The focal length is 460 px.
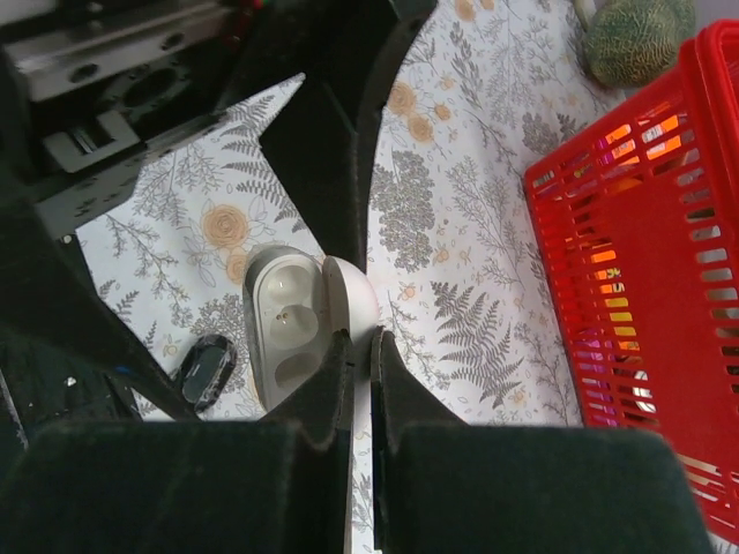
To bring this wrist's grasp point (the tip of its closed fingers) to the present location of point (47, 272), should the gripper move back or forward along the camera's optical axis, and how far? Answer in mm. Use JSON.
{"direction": "back", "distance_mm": 55}

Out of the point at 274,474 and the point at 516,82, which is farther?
the point at 516,82

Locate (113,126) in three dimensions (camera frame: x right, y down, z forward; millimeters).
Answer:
(-70, -42, 122)

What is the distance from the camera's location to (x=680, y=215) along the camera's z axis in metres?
0.369

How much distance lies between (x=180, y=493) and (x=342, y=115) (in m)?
0.142

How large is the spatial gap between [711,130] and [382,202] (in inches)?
10.95

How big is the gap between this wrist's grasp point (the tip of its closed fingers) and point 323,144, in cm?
7.5

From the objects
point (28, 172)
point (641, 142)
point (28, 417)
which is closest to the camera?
point (28, 172)

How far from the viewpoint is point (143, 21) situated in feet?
0.296

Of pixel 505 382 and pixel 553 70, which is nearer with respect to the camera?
pixel 505 382

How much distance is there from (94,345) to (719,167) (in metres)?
0.401

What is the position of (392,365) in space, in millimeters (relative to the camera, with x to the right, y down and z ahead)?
(5, 20, 109)

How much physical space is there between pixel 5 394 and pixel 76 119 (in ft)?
1.041

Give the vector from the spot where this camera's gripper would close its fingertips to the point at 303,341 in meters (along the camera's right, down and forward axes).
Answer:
(-0.021, 0.001, 0.004)

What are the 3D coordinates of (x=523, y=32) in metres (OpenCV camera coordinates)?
(0.198, -0.321, 0.578)

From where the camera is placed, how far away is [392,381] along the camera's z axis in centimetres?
9.8

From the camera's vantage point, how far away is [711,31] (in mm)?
315

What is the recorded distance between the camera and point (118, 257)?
0.372 m

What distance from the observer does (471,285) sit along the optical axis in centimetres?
50.3

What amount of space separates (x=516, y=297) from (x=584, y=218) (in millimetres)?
113

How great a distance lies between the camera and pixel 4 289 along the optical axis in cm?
8.8

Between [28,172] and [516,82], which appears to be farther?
[516,82]

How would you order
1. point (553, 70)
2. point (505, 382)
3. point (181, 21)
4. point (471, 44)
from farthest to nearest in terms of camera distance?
point (553, 70) > point (471, 44) > point (505, 382) > point (181, 21)

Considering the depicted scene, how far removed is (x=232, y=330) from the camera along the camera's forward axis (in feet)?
1.315

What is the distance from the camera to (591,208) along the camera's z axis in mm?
453

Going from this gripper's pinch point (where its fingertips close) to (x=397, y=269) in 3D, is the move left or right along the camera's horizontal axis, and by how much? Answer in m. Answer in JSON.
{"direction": "right", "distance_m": 0.030}

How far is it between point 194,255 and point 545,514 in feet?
1.322
